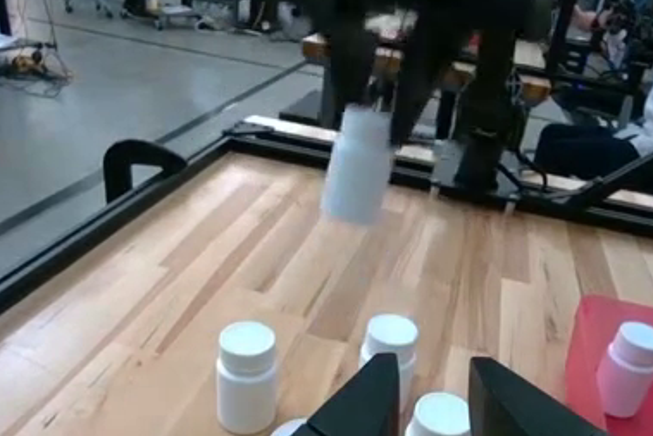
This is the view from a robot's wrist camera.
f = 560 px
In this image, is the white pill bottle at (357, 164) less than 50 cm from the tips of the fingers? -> Yes.
